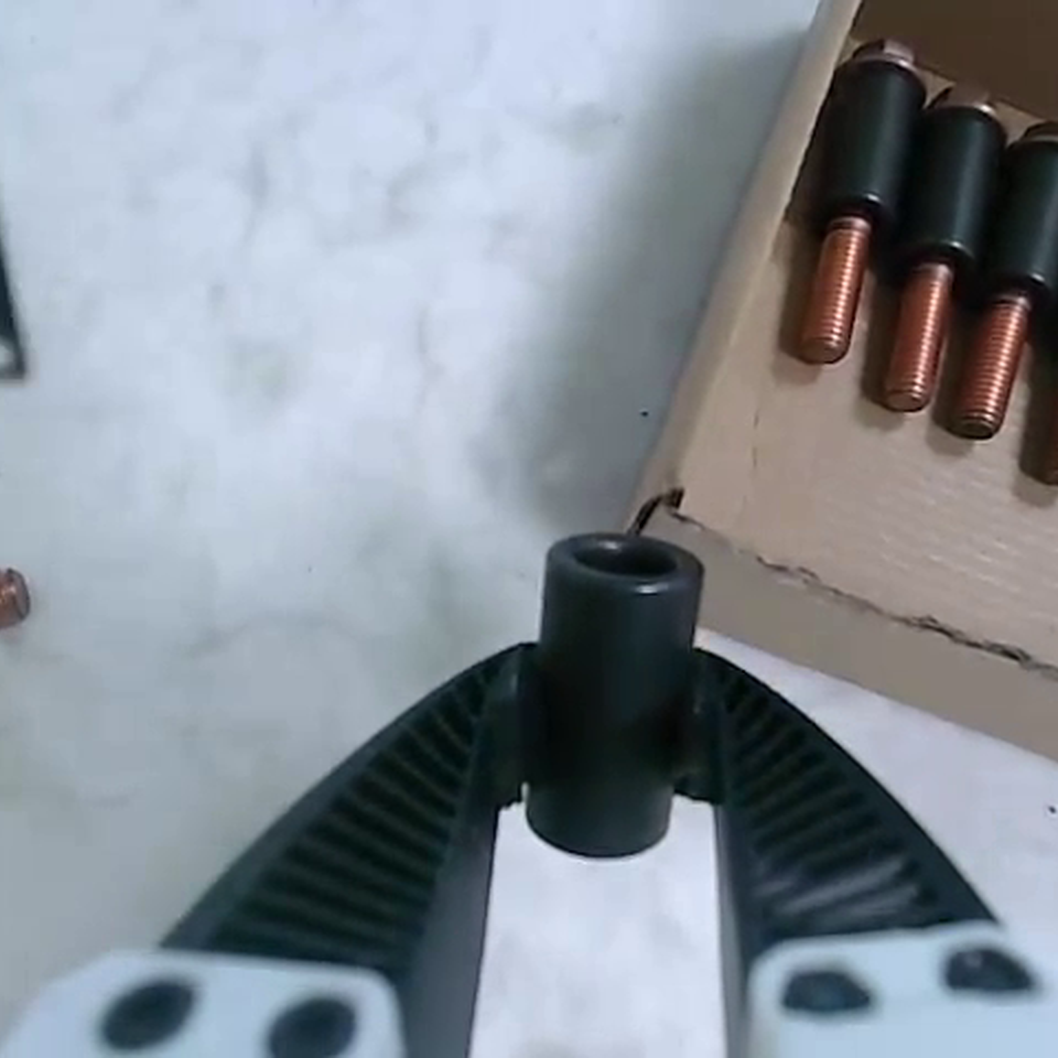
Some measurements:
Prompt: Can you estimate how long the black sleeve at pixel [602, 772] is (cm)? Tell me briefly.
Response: Maybe 4.2 cm.

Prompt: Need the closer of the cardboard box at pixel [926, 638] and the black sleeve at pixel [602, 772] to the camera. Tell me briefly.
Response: That would be the black sleeve.

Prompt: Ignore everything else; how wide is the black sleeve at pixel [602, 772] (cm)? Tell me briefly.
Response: Maybe 2.1 cm.

